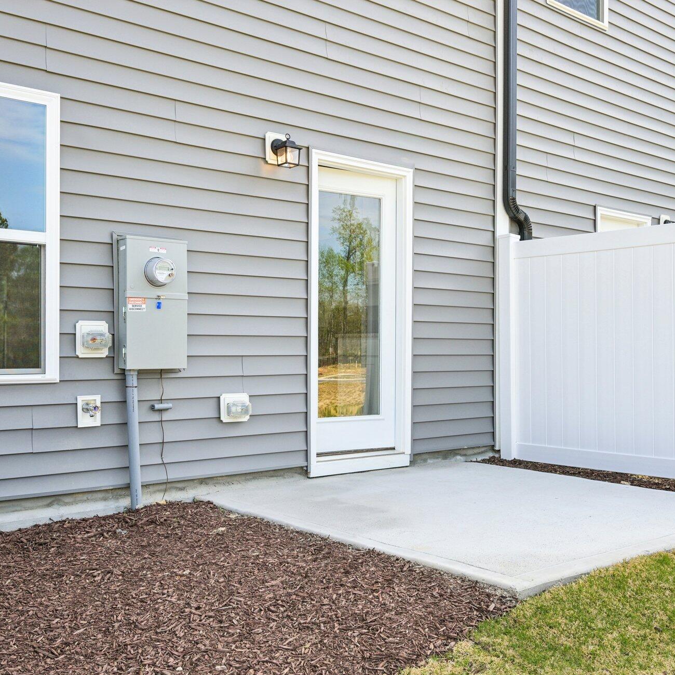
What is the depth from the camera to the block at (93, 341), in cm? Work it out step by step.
Opposite edges: (93, 320), (93, 357)
Actual size across the line of sight ≈ 20.6 cm
Size in pixels = 357 - 320 = 37 px
Focal length ≈ 770 px
Distance = focal length * actual size / size in pixels = 770 * 20.6 / 37 = 428.7 cm
